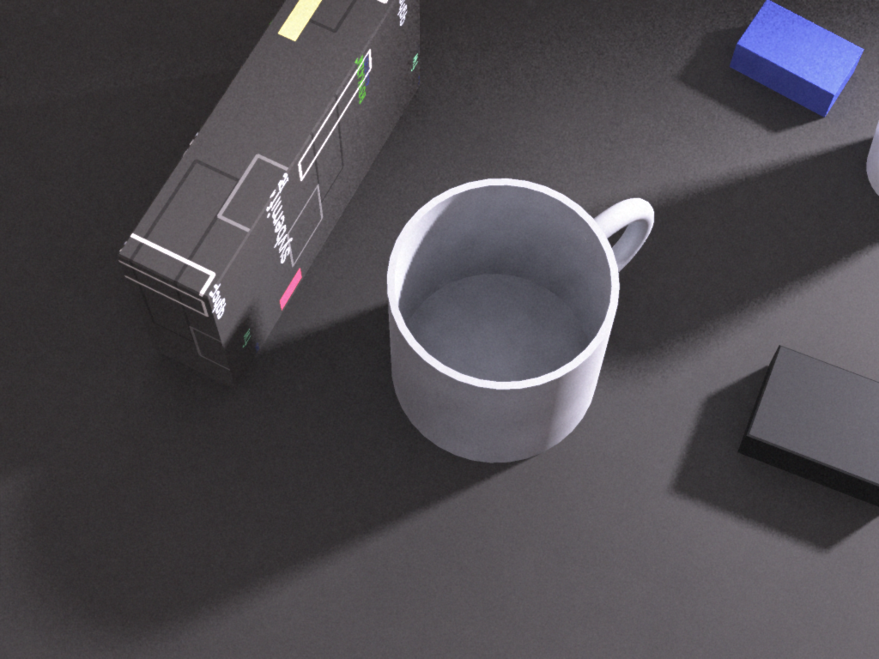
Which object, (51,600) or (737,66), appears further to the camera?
(737,66)

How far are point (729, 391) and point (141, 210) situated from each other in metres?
0.281

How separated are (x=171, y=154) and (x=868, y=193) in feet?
1.075

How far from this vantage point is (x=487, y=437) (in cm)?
67.6

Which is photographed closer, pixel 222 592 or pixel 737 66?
pixel 222 592

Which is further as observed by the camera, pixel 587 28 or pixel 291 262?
pixel 587 28

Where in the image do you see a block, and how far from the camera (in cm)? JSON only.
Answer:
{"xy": [796, 57], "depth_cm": 76.4}

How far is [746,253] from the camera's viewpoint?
74.6 cm

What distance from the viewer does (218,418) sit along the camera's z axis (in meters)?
0.713

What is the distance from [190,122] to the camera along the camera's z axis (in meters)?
0.771

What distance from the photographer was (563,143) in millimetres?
768

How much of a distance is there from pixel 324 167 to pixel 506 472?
15.3 centimetres

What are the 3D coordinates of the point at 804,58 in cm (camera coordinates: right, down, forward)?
(17.2, -12.7, 76.4)

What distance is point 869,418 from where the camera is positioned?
2.264ft

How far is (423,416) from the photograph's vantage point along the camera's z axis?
0.688 m

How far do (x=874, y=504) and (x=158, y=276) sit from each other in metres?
0.319

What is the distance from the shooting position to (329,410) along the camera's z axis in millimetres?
714

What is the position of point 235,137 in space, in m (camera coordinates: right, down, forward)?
(-0.082, -0.078, 0.656)

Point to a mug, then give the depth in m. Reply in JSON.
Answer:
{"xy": [505, 314], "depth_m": 0.729}
